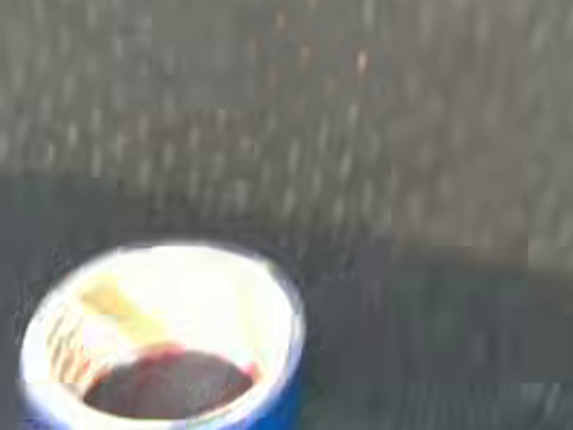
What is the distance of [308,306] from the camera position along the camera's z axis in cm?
32.1

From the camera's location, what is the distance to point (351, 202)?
36.4 centimetres

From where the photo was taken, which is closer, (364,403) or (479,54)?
(364,403)

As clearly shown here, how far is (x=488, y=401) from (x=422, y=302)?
0.203ft

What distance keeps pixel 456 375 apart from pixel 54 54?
24.6 cm

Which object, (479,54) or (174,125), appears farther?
(174,125)

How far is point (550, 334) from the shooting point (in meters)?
0.313

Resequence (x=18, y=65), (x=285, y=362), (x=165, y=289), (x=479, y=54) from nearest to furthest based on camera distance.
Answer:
(x=285, y=362) < (x=165, y=289) < (x=479, y=54) < (x=18, y=65)

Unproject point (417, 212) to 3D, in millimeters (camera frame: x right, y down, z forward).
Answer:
(69, -1, 358)

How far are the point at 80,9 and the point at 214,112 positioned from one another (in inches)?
3.04

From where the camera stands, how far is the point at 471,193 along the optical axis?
0.346 m

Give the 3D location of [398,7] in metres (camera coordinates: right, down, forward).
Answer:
(0.051, -0.093, 0.312)

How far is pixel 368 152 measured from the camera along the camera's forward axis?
0.349 meters

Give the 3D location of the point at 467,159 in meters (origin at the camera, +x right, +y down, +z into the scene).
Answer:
(0.090, -0.028, 0.338)

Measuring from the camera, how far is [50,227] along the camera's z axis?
0.358m

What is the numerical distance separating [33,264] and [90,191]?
0.062 metres

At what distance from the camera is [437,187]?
1.143 feet

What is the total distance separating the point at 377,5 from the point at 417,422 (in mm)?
182

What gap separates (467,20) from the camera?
307mm

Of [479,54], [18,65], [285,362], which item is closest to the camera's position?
[285,362]

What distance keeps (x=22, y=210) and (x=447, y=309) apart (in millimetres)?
215

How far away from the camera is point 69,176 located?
0.394 metres

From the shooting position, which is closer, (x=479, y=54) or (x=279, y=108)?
(x=479, y=54)
